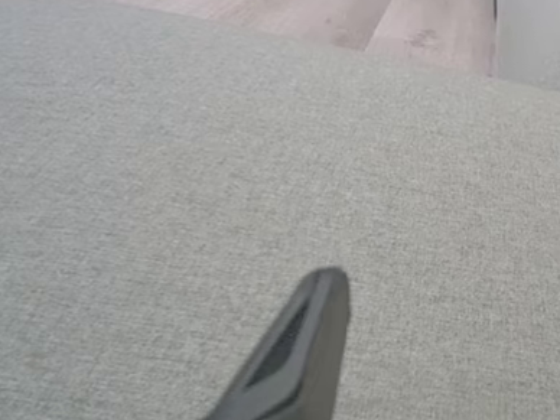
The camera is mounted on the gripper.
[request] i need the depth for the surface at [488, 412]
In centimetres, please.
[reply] 21.0cm
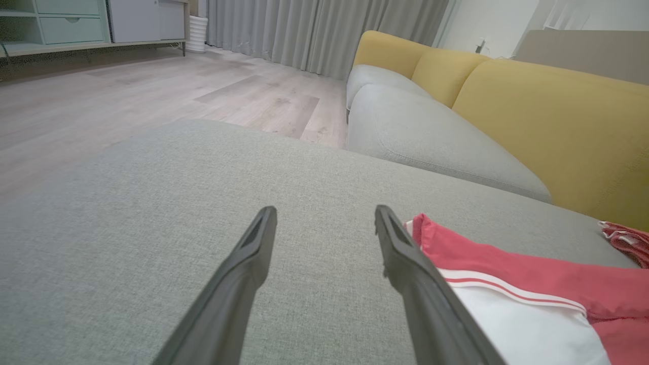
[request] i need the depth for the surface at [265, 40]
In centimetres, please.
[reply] 337.6cm
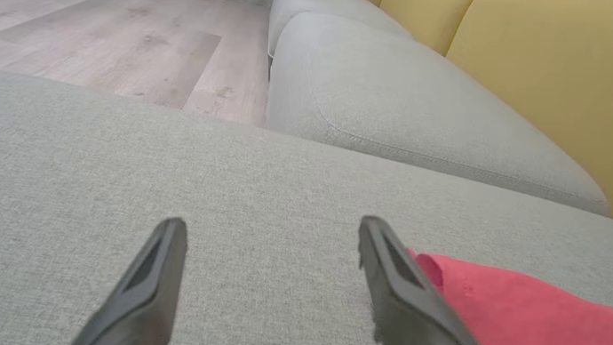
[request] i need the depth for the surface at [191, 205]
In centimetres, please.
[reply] 29.9cm
